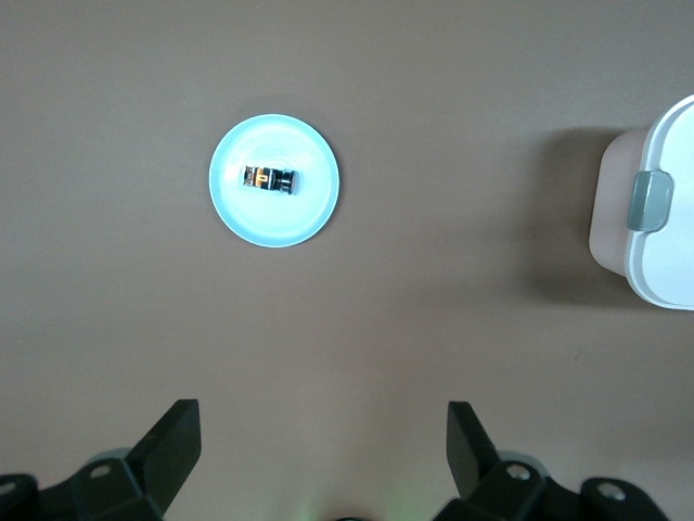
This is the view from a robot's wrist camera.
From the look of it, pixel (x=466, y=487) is 12.4 cm from the camera.
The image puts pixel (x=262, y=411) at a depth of 67.6 cm.
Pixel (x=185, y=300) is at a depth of 64.5 cm.
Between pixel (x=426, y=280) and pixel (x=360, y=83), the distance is 29.8 cm.
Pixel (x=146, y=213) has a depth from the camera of 62.3 cm.
